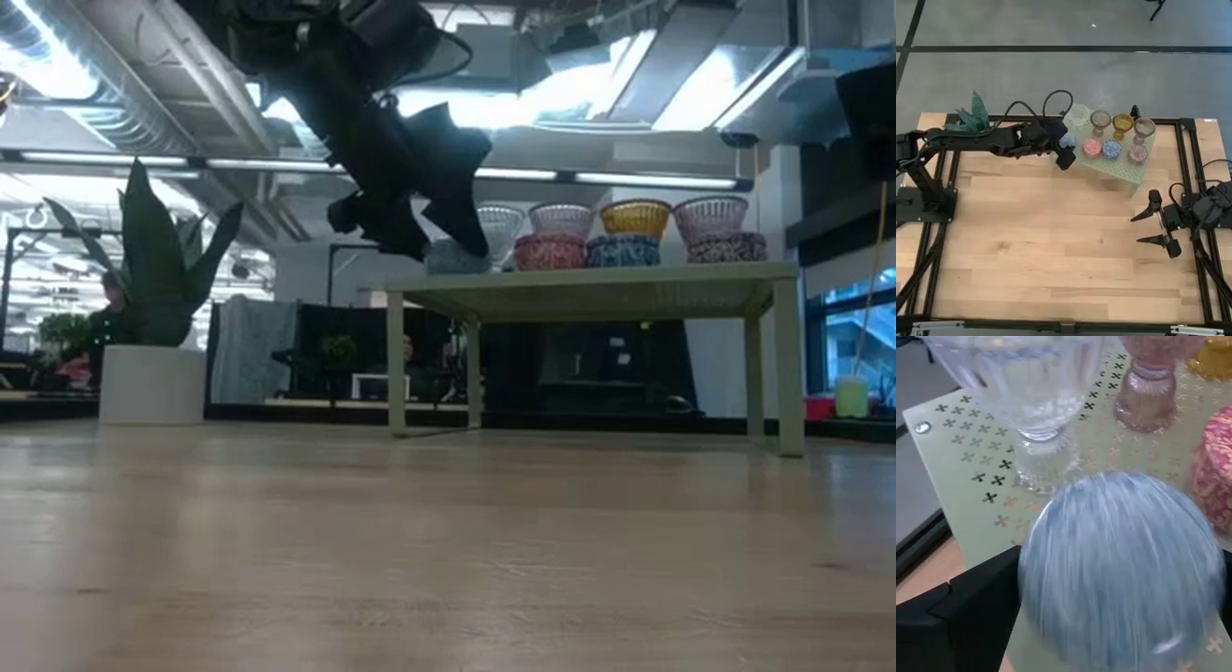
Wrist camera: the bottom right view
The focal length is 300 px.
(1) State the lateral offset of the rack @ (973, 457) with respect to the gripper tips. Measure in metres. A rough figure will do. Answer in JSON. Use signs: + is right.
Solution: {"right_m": -0.07}
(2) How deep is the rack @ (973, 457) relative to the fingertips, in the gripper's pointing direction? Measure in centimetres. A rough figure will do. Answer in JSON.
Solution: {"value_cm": 7}
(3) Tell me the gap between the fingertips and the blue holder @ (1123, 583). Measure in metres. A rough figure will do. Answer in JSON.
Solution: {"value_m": 0.03}
